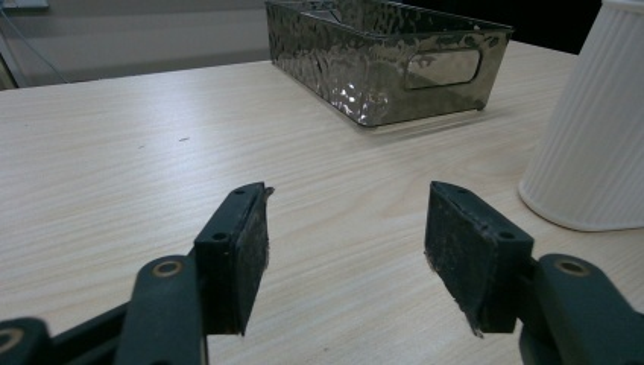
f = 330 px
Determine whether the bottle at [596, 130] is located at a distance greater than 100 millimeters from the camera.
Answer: yes
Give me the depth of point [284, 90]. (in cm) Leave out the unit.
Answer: 39.1
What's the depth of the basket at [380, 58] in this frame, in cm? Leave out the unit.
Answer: 26.2
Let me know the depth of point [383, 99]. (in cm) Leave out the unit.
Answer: 28.7
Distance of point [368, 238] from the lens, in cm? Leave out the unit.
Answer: 20.4
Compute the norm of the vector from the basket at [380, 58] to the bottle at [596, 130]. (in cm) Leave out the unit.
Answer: 15.0
